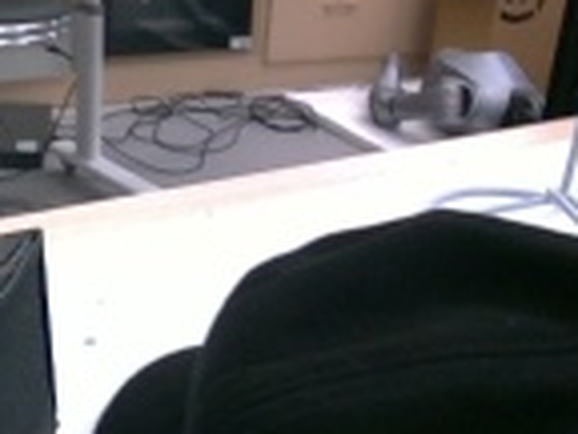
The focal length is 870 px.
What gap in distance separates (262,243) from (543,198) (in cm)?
20.3

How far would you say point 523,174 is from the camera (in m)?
0.626

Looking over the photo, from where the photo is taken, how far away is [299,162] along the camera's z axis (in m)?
2.509

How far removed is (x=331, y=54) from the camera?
3251 mm

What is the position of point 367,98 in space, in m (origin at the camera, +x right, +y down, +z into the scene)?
(0.275, -0.419, 3.128)

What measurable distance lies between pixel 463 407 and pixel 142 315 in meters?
0.227

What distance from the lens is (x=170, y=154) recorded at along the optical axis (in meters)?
2.462

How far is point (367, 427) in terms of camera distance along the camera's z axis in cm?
18.8

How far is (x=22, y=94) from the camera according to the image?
251.9 centimetres

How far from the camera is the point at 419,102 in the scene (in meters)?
2.715

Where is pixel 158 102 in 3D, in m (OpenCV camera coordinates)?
(-0.438, -0.381, 2.918)

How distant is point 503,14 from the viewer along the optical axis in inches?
122.33

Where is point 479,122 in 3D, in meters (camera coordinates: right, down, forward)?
(0.556, -0.275, 2.583)

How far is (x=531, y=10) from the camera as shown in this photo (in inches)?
124.29
